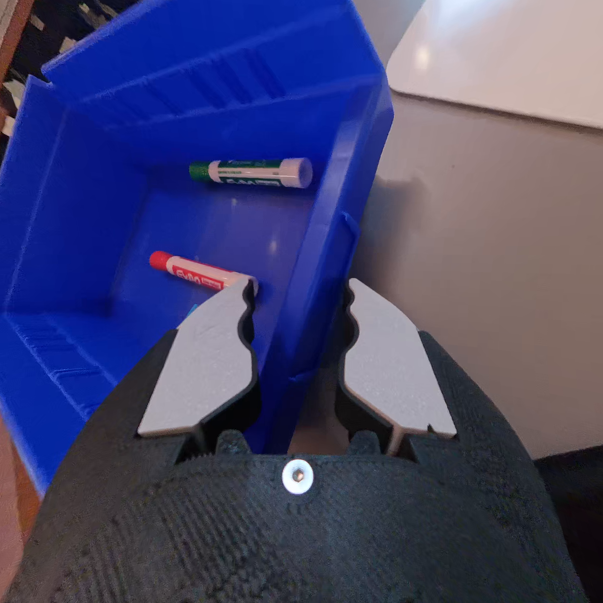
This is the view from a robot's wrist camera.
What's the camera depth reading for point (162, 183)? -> Roughly 26.7 cm from the viewpoint.
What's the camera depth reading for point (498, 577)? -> Roughly 4.0 cm from the viewpoint.
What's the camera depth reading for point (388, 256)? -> Roughly 15.3 cm from the viewpoint.
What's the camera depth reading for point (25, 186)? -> Roughly 21.4 cm from the viewpoint.
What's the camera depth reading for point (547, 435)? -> Roughly 11.1 cm from the viewpoint.
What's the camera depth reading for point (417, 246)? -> Roughly 14.6 cm from the viewpoint.
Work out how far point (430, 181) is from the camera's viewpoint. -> It's 14.7 cm away.
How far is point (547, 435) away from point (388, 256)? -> They're about 10.7 cm apart.
